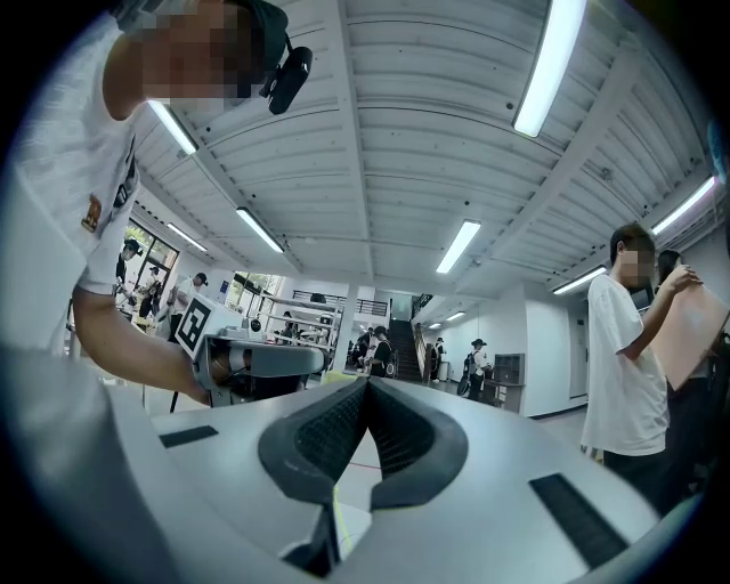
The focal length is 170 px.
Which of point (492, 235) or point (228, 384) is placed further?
point (492, 235)

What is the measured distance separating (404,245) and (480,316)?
3.38 meters

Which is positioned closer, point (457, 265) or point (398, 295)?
point (457, 265)

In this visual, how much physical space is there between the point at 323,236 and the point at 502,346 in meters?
4.51

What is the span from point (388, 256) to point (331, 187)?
170.6 centimetres

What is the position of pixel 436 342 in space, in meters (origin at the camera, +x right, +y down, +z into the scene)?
(2.201, 1.691, 5.242)

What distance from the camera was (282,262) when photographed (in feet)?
13.85

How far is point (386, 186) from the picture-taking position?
6.053ft

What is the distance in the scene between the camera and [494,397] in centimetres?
292.2

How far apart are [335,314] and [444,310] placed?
311.8 cm

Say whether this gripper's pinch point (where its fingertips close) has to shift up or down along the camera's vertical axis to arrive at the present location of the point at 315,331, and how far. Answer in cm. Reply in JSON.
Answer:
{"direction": "down", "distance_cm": 79.5}

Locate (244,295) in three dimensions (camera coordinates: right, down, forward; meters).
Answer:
(-5.418, 0.239, 6.627)

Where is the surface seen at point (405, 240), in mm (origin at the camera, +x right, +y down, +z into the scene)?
(611, -827, 2728)

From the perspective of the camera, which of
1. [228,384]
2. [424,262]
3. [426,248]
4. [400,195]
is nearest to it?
[228,384]

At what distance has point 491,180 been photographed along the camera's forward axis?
143.2 centimetres

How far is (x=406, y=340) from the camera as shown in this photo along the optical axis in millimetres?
5384

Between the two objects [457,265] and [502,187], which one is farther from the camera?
[457,265]

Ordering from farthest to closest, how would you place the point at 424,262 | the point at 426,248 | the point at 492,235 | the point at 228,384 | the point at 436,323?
the point at 436,323 → the point at 424,262 → the point at 426,248 → the point at 492,235 → the point at 228,384

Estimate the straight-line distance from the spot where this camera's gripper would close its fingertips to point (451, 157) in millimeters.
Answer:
2016

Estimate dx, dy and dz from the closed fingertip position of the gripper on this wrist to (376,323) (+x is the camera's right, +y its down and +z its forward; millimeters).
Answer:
(269, 926, 4966)

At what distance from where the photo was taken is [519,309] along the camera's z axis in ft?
9.63

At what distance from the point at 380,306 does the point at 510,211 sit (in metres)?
4.19

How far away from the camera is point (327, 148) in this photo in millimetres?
1468

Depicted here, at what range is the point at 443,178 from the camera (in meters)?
1.59

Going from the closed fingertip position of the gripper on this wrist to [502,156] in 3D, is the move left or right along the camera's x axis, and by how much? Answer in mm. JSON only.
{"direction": "right", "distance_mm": 1296}

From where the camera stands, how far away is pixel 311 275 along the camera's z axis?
4.27 m

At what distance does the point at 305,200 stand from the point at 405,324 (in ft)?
15.15
